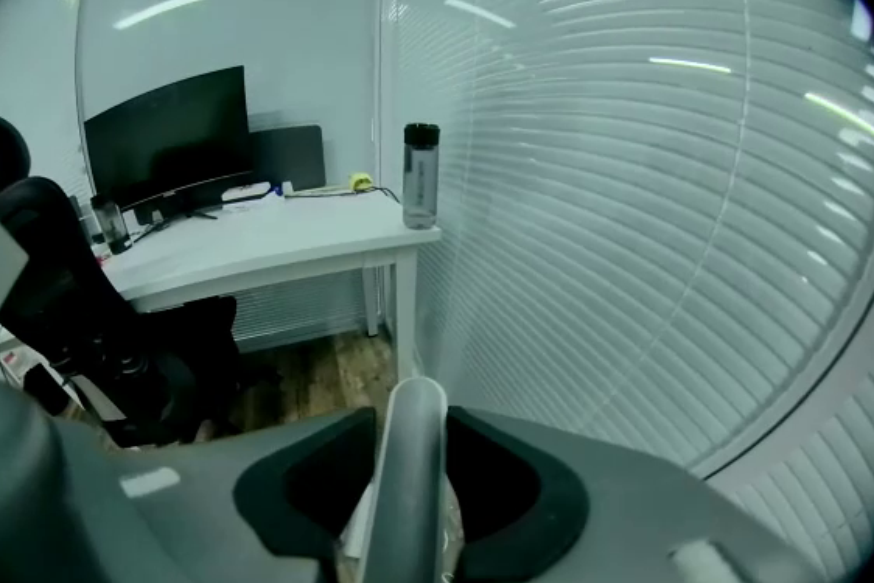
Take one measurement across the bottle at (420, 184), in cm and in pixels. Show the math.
Physical size: about 21.0 cm
Opposite edges: (419, 228), (422, 123)
Size in the image = sqrt((422 - 419)^2 + (228 - 123)^2) = 105 px
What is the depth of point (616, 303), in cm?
24.7
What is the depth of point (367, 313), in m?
1.274
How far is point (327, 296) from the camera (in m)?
1.175
